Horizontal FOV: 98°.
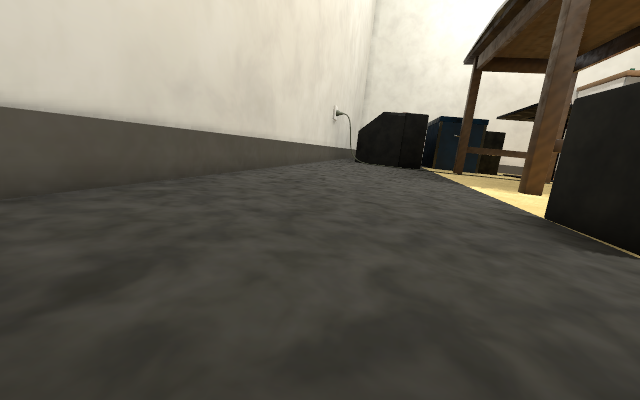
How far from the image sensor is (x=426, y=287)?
7.08 inches

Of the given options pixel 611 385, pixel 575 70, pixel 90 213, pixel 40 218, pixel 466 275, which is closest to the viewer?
pixel 611 385

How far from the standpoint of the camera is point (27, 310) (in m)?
0.120

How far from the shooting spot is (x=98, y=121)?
351mm

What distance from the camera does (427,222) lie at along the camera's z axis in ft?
1.182

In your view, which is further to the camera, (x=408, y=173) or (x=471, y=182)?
(x=408, y=173)

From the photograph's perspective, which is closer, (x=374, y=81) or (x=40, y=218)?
(x=40, y=218)

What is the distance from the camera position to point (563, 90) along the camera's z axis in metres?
0.831

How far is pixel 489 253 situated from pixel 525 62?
6.504ft

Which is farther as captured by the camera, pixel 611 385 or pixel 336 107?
pixel 336 107

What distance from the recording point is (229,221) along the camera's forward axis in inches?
10.91

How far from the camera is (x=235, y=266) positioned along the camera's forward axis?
0.182 m

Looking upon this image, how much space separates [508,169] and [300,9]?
295.0 centimetres

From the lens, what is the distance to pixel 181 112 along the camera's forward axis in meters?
0.502

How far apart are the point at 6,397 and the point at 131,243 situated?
12.8 centimetres

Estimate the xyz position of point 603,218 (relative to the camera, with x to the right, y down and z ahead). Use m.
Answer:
(0.366, 0.024, 0.363)

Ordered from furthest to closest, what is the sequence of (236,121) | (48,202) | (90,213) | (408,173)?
(408,173), (236,121), (48,202), (90,213)

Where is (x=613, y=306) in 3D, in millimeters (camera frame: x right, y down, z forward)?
(188, 68, 180)

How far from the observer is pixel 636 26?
120.7 centimetres

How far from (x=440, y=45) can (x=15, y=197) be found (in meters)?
3.557

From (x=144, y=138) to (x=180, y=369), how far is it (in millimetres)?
414

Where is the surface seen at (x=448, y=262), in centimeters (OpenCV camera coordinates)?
(10.4, 5.1, 22.8)

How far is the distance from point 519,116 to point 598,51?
2.591 feet
